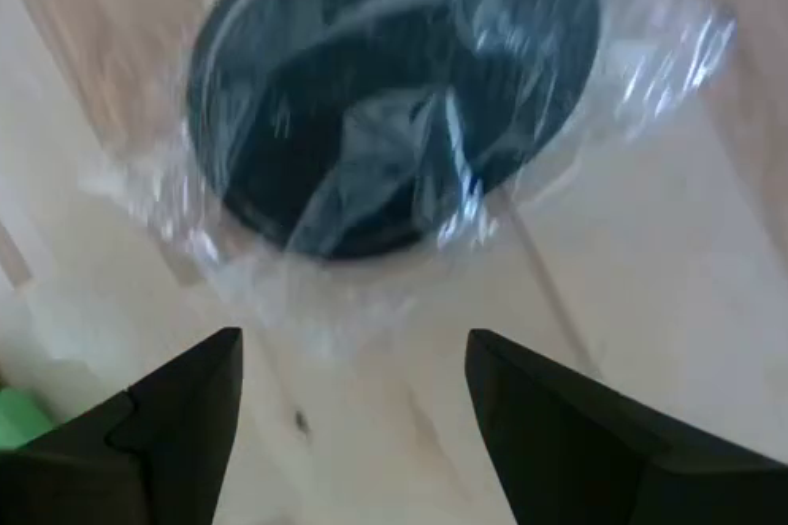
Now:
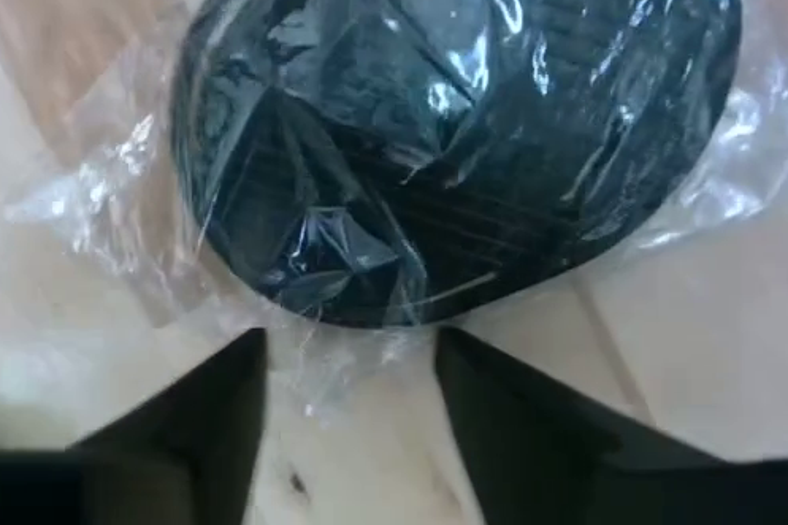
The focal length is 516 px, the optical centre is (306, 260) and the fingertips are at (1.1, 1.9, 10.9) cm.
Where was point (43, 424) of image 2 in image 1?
[81, 374]
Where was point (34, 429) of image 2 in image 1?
[73, 378]
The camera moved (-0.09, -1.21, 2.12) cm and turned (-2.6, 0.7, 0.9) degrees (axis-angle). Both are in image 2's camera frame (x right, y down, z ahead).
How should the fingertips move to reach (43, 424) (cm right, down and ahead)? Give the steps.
Same point in image 1: (81, 374)
Lens distortion: small
Without the rotation = (81, 374) rotated by (2.6, -0.7, -0.9) degrees = (77, 354)
Disparity in y = 354 - 424 = -70 px
Pixels from centre = 354 - 260 = 94 px
Depth = (focal length * move down - pixels from centre * move ahead) / disparity = (516 * (-1.21) - 94 * 2.12) / (-70) = (-624.36 - 199.28) / (-70) = -823.64 / (-70) = 11.8 cm
Right of the camera = (x - centre x) * depth / focal length = (43 - 306) * 11.8 / 516 = -6.0 cm
Down from the camera = (y - centre y) * depth / focal length = (424 - 260) * 11.8 / 516 = 3.8 cm
From the fingertips = (right, down, depth) - fingertips = (-6.0, 3.8, 11.8) - (1.1, 1.9, 10.9) = (-7.1, 1.9, 0.9) cm
Would closing now pinch that exact spot? no
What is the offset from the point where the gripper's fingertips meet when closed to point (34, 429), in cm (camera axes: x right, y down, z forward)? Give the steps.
Same point in image 1: (73, 378)
Lens distortion: small
Without the rotation = (73, 378) rotated by (2.6, -0.7, -0.9) degrees = (69, 358)
Disparity in y = 358 - 429 = -71 px
Pixels from centre = 358 - 260 = 98 px
Depth = (focal length * move down - pixels from centre * move ahead) / disparity = (516 * (-1.21) - 98 * 2.12) / (-71) = (-624.36 - 207.76) / (-71) = -832.12 / (-71) = 11.7 cm
Right of the camera = (x - centre x) * depth / focal length = (34 - 306) * 11.7 / 516 = -6.2 cm
Down from the camera = (y - centre y) * depth / focal length = (429 - 260) * 11.7 / 516 = 3.8 cm
From the fingertips = (right, down, depth) - fingertips = (-6.2, 3.8, 11.7) - (1.1, 1.9, 10.9) = (-7.3, 1.9, 0.8) cm
Would closing now pinch that exact spot? no
